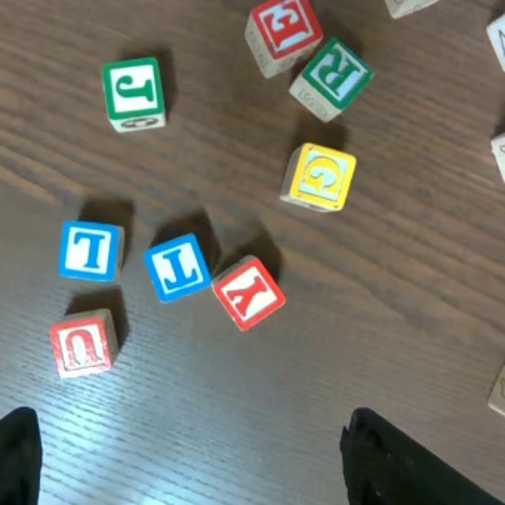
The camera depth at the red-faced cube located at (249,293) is 26.2 cm.
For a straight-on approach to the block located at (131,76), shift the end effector 3.0 cm left and 5.1 cm up.
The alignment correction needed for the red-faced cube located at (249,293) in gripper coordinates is 3.3 cm right and 5.6 cm down.
